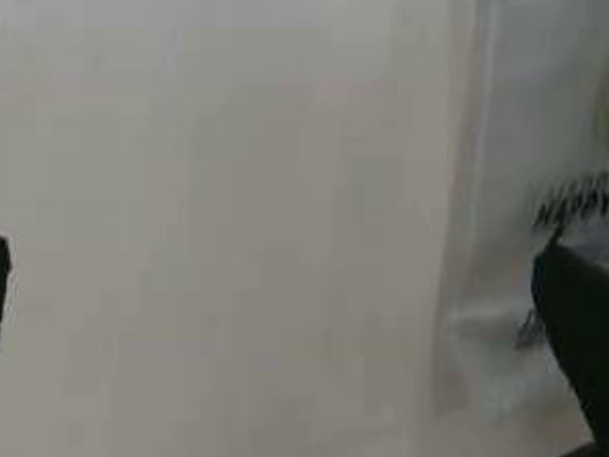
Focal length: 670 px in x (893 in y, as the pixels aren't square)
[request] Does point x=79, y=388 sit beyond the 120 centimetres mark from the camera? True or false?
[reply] false
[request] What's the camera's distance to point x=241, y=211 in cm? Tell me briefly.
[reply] Point x=241, y=211 sits about 51.8 centimetres away.
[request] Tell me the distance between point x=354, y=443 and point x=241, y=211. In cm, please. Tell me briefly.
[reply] Straight line: 18.3 centimetres.
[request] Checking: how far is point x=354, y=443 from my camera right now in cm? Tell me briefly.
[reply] Maybe 57.8 centimetres.
